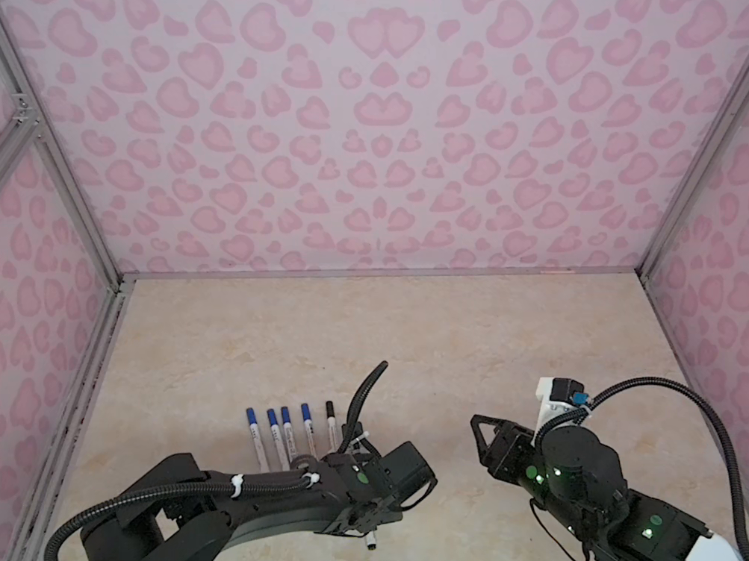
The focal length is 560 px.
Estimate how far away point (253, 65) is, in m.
0.92
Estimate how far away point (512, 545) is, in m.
0.86
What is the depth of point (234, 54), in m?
0.91
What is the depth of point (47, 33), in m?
0.87
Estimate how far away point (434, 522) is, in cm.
88.3
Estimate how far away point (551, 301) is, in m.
1.20
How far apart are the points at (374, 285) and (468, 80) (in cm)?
45.4
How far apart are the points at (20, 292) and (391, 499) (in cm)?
71.9
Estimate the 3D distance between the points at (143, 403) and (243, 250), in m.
0.39
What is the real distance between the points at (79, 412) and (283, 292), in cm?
45.9
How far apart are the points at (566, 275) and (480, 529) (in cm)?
62.7
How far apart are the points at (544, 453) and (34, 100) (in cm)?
95.5
